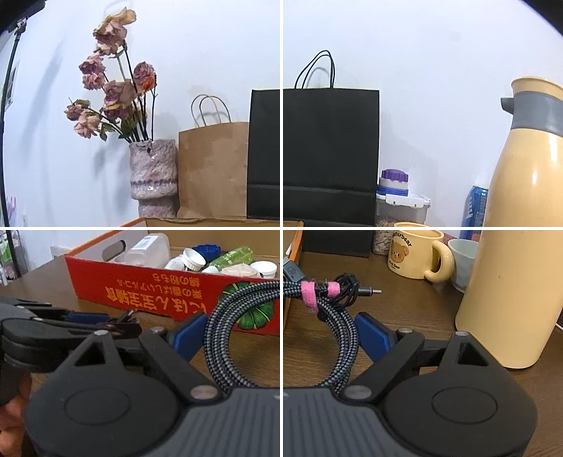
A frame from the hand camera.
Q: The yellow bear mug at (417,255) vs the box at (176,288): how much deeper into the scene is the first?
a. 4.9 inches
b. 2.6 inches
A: a
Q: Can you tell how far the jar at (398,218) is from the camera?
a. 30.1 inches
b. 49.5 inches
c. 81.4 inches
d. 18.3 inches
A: d
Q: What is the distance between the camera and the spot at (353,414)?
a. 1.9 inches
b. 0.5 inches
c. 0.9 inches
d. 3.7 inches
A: a
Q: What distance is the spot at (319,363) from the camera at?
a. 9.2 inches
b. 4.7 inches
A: a
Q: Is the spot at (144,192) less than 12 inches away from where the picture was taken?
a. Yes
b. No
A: b
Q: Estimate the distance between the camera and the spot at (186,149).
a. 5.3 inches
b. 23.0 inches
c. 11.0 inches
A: b
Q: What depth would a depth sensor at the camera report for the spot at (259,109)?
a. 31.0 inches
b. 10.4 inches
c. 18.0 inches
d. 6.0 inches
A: c
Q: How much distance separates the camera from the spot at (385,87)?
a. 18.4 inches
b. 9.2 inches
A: a
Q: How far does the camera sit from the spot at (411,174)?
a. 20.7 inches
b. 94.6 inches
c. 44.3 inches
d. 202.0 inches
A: a
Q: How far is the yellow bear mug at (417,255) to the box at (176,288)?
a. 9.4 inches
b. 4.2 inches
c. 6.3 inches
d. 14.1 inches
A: d
